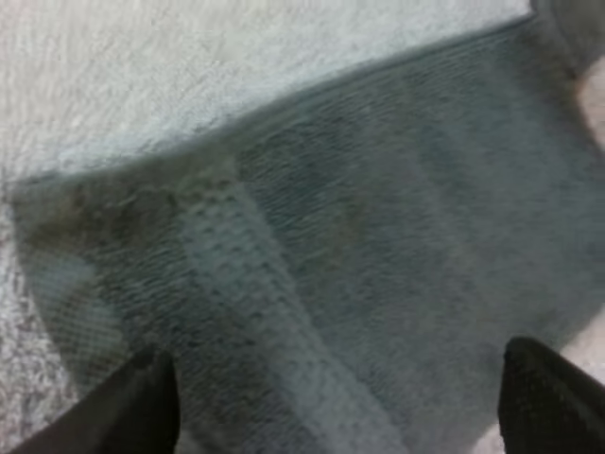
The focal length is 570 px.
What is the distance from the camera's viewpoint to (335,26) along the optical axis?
21.7 centimetres

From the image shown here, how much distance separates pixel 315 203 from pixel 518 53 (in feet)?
0.509

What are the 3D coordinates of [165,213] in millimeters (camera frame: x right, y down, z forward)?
(-43, -7, 166)

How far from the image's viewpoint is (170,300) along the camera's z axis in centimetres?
16.3

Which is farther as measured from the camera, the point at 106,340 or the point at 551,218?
the point at 551,218

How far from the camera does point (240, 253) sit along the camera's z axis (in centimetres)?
17.8

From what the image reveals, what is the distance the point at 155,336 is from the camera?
159 mm

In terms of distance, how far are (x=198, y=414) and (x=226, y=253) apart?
4.7cm

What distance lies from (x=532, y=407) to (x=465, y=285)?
15.5 cm

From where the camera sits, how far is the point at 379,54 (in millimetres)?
230

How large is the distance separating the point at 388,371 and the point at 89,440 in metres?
0.147

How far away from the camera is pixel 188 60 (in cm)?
17.9

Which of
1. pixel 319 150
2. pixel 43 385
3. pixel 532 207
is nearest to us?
pixel 43 385

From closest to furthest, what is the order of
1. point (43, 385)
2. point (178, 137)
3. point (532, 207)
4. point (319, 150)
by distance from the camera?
1. point (43, 385)
2. point (178, 137)
3. point (319, 150)
4. point (532, 207)

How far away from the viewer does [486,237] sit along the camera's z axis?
0.823 ft

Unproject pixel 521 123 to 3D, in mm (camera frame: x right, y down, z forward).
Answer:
(100, -55, 280)

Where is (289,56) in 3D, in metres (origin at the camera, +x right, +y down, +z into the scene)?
(-0.009, -0.064, 0.203)

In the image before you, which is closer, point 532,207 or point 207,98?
point 207,98

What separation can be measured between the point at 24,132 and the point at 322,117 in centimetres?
9.9

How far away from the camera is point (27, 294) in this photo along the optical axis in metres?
0.144

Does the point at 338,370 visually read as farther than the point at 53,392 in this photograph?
Yes

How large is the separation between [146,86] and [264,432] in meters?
0.108

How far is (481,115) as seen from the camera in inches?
10.32
